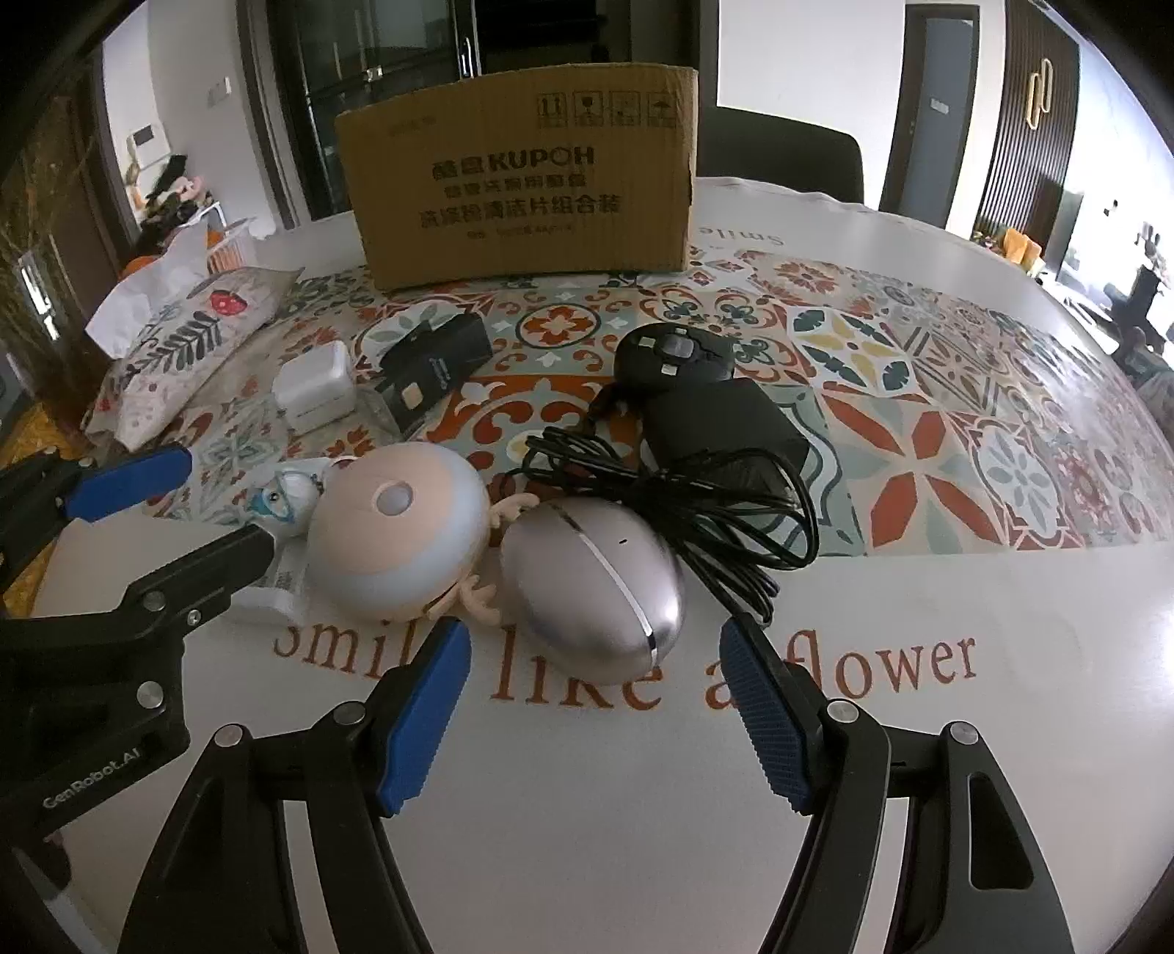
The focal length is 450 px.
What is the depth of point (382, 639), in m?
0.144
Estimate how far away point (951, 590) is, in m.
0.142
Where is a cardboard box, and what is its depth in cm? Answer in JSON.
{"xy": [552, 166], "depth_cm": 22.0}
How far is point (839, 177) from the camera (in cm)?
56.2
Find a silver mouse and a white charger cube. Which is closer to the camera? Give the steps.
Silver mouse: pixel (588, 577), depth ≈ 12.6 cm
White charger cube: pixel (315, 392), depth ≈ 19.4 cm
Compare the depths: 12.6 < 19.4
Closer to the camera: silver mouse
